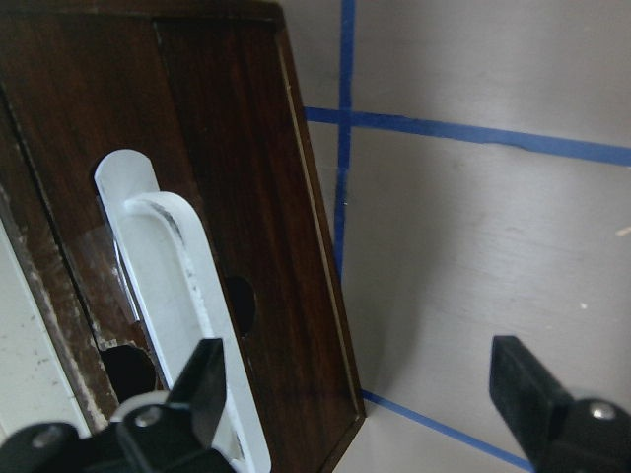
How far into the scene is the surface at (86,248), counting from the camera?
~195 mm.
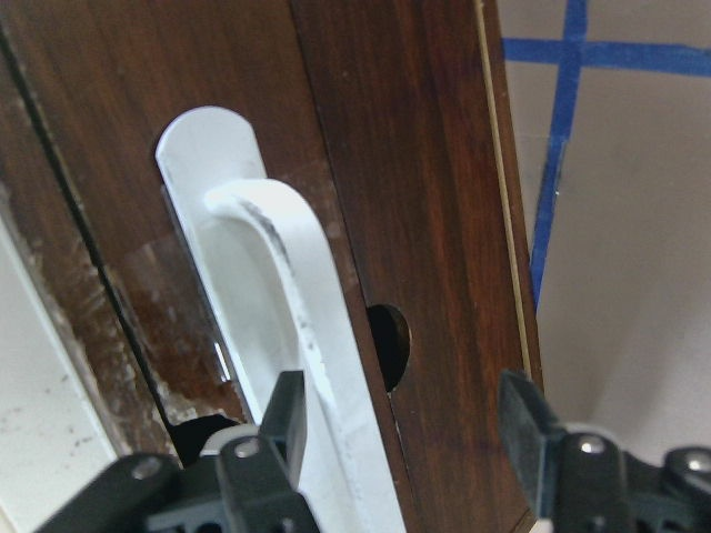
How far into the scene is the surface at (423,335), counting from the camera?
~222 mm.
